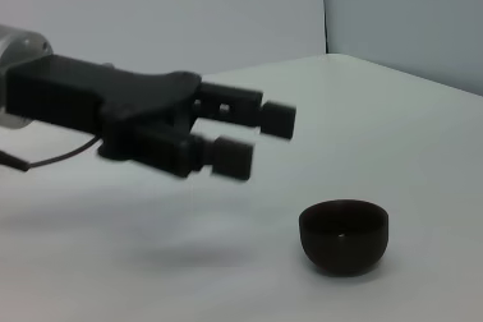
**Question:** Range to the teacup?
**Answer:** 45.4 centimetres

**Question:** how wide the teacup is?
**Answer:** 4.8 centimetres

